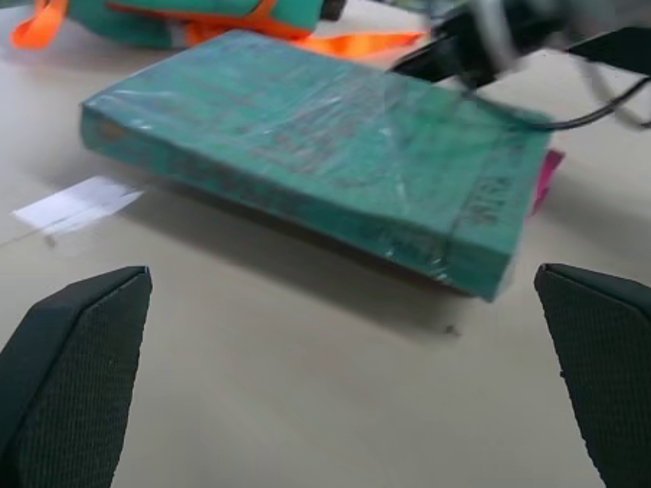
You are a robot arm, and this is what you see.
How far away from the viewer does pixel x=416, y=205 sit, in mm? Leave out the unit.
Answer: 257
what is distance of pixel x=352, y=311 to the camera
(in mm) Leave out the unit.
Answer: 243
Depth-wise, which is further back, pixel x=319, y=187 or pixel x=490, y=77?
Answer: pixel x=490, y=77
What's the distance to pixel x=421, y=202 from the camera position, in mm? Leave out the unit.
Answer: 260
